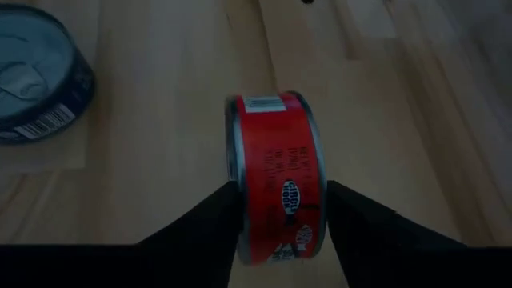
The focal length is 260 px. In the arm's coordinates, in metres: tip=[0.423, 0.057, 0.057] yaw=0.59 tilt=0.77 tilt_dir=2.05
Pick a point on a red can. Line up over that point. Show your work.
Red can: pixel (276, 169)
Going straight down, the gripper lands at: (283, 189)
Offset right in the picture ≈ -0.007 m
Offset up in the picture ≈ 0.002 m
Picture right, in the arm's axes = (cos(yaw), sin(yaw)) = (cos(0.59), sin(0.59)) = (0.831, 0.556)
Picture up, in the arm's axes = (-sin(yaw), cos(yaw)) = (-0.556, 0.831)
Move = offset right × picture right + offset up × picture up = -0.007 × (0.831, 0.556) + 0.002 × (-0.556, 0.831) = (-0.007, -0.002) m
New position = tip + move = (0.423, 0.057) + (-0.007, -0.002) = (0.416, 0.055) m
Distance to move = √((-0.007)² + (-0.002)²) = 0.007 m
Lined up before the move (within 0.02 m)? 0.007 < 0.02, so yes
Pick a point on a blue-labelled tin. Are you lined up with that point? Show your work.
Blue-labelled tin: pixel (46, 76)
Going straight down, the gripper lands at: (283, 189)
Offset right in the picture ≈ -0.133 m
Offset up in the picture ≈ 0.071 m
Picture right, in the arm's axes = (cos(yaw), sin(yaw)) = (cos(0.59), sin(0.59)) = (0.831, 0.556)
Picture up, in the arm's axes = (-sin(yaw), cos(yaw)) = (-0.556, 0.831)
Move = offset right × picture right + offset up × picture up = -0.133 × (0.831, 0.556) + 0.071 × (-0.556, 0.831) = (-0.150, -0.015) m
New position = tip + move = (0.423, 0.057) + (-0.150, -0.015) = (0.273, 0.042) m
Distance to move = √((-0.150)² + (-0.015)²) = 0.151 m
Lined up (within 0.02 m)? 0.151 ≥ 0.02, so no
